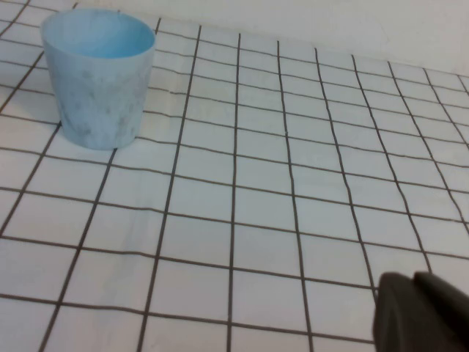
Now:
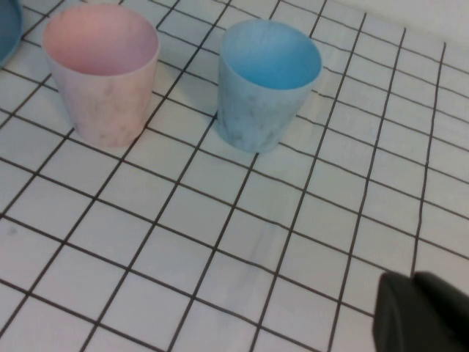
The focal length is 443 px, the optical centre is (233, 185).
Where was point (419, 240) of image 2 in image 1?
[296, 197]
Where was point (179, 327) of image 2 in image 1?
[45, 339]
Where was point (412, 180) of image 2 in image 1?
[277, 150]
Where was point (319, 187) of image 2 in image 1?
[187, 169]
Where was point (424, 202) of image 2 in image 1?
[292, 165]
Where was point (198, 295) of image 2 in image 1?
[65, 300]
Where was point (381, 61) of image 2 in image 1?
[224, 61]
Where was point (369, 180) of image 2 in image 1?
[237, 156]
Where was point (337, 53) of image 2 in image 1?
[181, 59]
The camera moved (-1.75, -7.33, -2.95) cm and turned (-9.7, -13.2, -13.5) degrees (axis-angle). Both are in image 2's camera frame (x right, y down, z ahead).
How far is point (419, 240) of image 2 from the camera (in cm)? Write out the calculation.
In image 1: (296, 197)
Lens distortion: small
With the camera's turn undone = (296, 197) rotated by (9.7, 13.2, 13.5) degrees = (410, 148)
Shift in y = 148 - 240 = -92 px
Pixels from centre = 148 - 185 = -37 px
Depth = (focal length · move down - pixels from centre · move ahead) / shift = (443 · (-7.33) - (-37) · (-2.95)) / (-92) = (-3247.19 - 109.15) / (-92) = -3356.34 / (-92) = 36.5 cm
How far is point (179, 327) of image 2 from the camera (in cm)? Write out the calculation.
In image 1: (45, 339)
Lens distortion: small
With the camera's turn undone = (45, 339) rotated by (9.7, 13.2, 13.5) degrees = (141, 220)
Shift in y = 220 - 327 = -107 px
Pixels from centre = 220 - 185 = 35 px
Depth = (focal length · move down - pixels from centre · move ahead) / shift = (443 · (-7.33) - 35 · (-2.95)) / (-107) = (-3247.19 - (-103.25)) / (-107) = -3143.94 / (-107) = 29.4 cm
